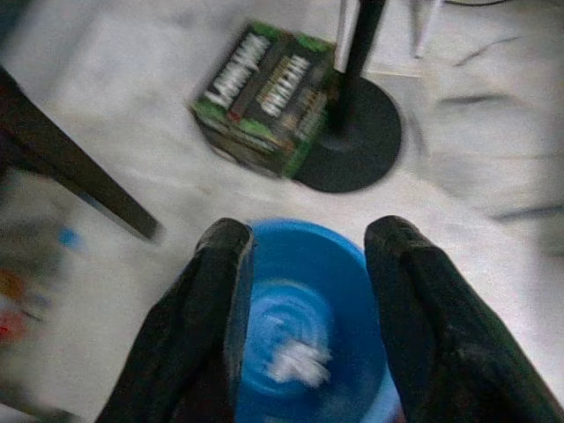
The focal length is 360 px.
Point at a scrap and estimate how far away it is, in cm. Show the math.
Position in the image: (296, 359)
Endpoints: (273, 359), (325, 367)
Size in the image = √((325 - 273)² + (367 - 359)²) = 53 px
Real size ≈ 9.0 cm
Distance from the camera = focal length × real size / size in the image = 360 × 9.0 / 53 = 61.1 cm
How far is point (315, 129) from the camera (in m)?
0.714
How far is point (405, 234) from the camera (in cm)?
8.6
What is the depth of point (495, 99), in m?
0.812
